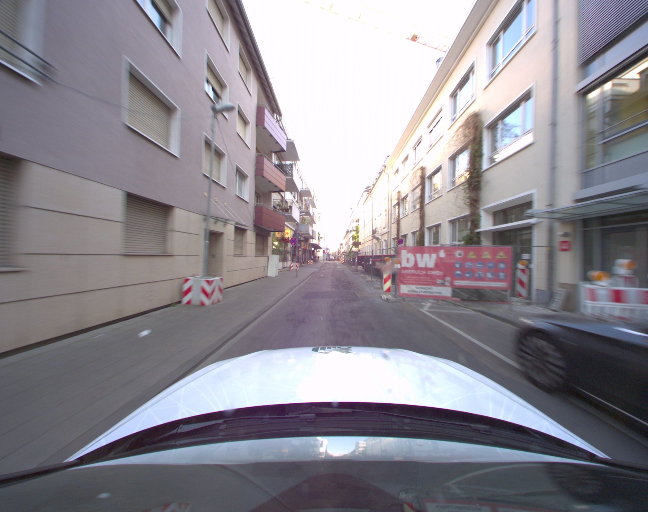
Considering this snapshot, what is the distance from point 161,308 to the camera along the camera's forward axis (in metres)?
6.33

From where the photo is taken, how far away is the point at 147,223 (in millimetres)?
6125

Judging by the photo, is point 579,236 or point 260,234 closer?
point 579,236

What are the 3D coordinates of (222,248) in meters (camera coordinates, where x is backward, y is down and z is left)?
(-9.91, -0.24, 4.35)

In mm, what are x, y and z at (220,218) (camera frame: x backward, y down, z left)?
(-9621, -1406, 4275)

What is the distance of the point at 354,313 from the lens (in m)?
6.96

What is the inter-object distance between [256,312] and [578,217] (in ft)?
31.2

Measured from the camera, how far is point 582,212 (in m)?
7.03

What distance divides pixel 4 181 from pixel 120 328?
295cm

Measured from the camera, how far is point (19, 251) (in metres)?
3.63

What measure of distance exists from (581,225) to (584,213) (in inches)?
14.9

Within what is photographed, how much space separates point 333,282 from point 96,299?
40.3 feet

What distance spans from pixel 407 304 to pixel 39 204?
29.5 feet

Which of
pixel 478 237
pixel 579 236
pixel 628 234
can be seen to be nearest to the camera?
pixel 628 234

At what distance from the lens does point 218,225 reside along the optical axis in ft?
31.1

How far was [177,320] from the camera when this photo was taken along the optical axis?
6185 mm

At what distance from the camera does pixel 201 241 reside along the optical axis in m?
8.20

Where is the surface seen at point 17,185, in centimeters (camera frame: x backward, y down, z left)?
(-362, -102, 464)

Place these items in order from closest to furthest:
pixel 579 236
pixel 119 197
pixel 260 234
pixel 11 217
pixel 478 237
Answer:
pixel 11 217 → pixel 119 197 → pixel 579 236 → pixel 478 237 → pixel 260 234

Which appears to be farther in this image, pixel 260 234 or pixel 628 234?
pixel 260 234

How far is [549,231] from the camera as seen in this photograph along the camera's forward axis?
7932 mm

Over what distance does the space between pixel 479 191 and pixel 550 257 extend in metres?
5.03

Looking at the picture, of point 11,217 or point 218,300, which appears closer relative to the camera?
point 11,217
